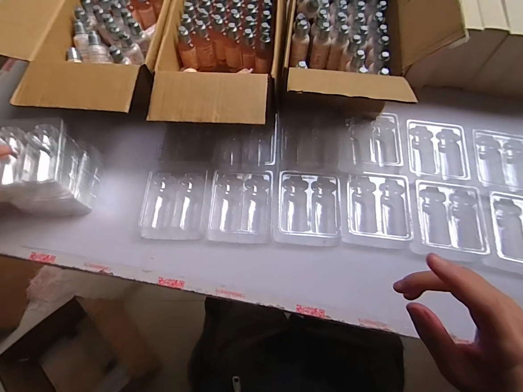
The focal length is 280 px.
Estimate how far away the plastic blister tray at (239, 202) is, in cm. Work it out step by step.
Opposite edges: (239, 172), (239, 243)
Physical size ≈ 10.0 cm
Size in the image = 243 − 172 = 71 px
Depth = focal length × physical size / size in the image = 280 × 10.0 / 71 = 39.4 cm
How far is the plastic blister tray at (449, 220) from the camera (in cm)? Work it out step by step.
Opposite edges: (449, 183), (450, 259)
Physical size ≈ 10.2 cm
Size in the image = √((450 − 449)² + (259 − 183)²) = 76 px
Depth = focal length × physical size / size in the image = 280 × 10.2 / 76 = 37.6 cm
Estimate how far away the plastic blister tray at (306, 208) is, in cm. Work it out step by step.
Opposite edges: (306, 173), (306, 245)
Physical size ≈ 10.1 cm
Size in the image = 245 − 173 = 72 px
Depth = focal length × physical size / size in the image = 280 × 10.1 / 72 = 39.3 cm
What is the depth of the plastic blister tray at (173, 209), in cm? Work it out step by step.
Opposite edges: (172, 172), (172, 240)
Physical size ≈ 9.7 cm
Size in the image = 240 − 172 = 68 px
Depth = focal length × physical size / size in the image = 280 × 9.7 / 68 = 39.9 cm
